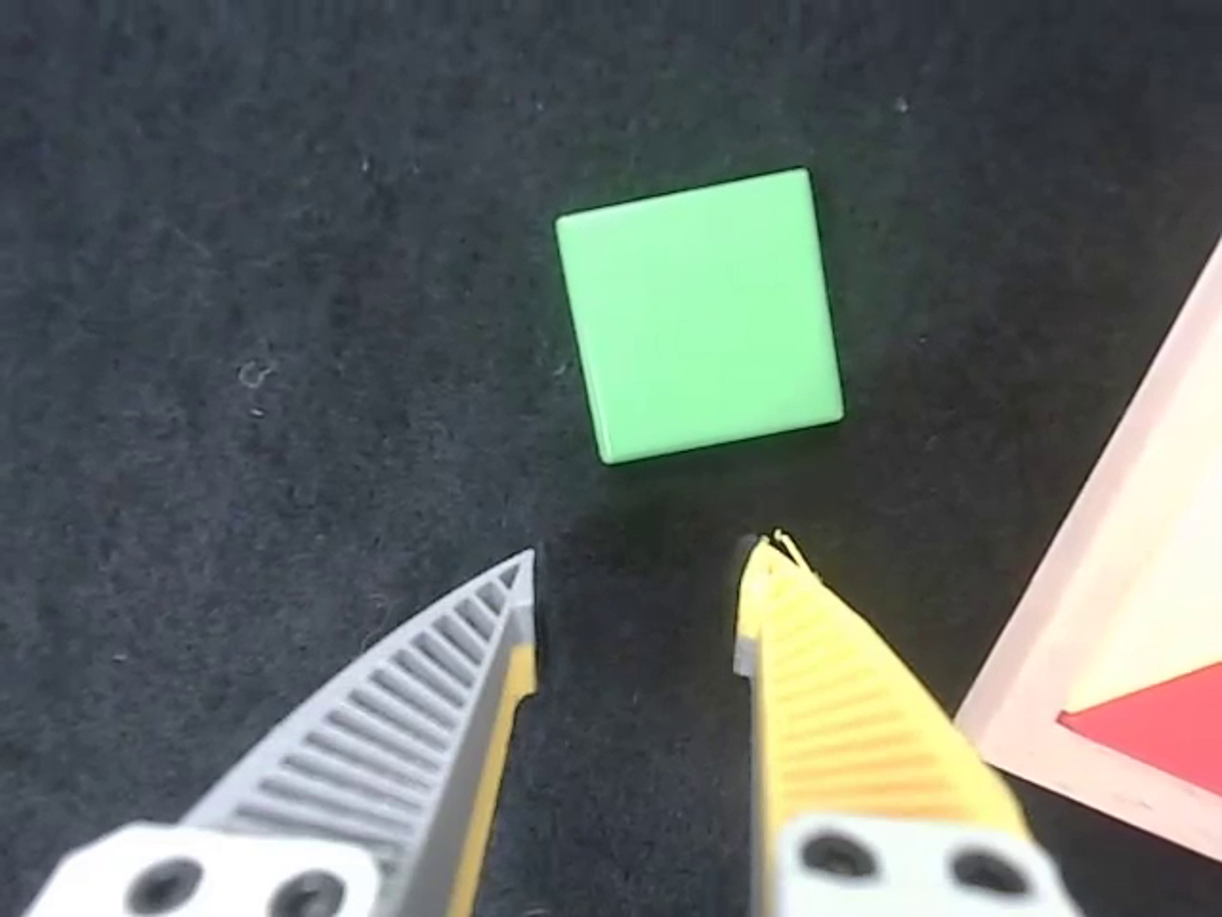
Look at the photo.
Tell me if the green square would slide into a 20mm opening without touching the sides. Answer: No.
